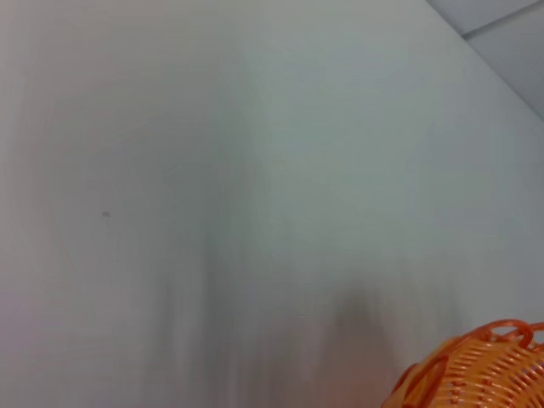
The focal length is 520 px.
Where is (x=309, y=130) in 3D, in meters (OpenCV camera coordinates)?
(0.024, -0.042, 0.284)

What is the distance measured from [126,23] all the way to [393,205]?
19.6 cm

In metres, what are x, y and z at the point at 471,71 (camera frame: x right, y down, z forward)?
(0.197, -0.130, 0.503)

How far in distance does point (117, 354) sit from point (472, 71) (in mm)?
451

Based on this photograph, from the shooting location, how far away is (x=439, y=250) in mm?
358

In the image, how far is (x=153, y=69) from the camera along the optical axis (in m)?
0.214

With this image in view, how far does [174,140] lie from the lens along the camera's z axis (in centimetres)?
21.2

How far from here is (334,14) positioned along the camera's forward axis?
1.094 ft

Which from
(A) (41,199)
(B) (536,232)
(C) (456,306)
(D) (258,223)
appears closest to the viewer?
(A) (41,199)

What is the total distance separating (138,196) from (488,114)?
42.0cm

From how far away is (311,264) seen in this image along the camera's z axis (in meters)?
0.256

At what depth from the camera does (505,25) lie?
19.19 inches

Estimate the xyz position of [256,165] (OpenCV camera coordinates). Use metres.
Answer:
(-0.005, -0.020, 0.246)

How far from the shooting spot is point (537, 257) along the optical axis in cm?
50.4

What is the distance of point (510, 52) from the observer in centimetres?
52.4

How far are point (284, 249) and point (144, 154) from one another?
82mm

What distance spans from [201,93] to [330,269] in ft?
0.356

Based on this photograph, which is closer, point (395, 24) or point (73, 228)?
point (73, 228)

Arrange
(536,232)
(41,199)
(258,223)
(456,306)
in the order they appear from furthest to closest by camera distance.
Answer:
1. (536,232)
2. (456,306)
3. (258,223)
4. (41,199)

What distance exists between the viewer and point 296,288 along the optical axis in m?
0.243

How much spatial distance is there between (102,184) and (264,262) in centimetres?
8.3

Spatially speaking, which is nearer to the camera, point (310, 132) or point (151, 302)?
point (151, 302)

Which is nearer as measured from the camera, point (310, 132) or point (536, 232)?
point (310, 132)
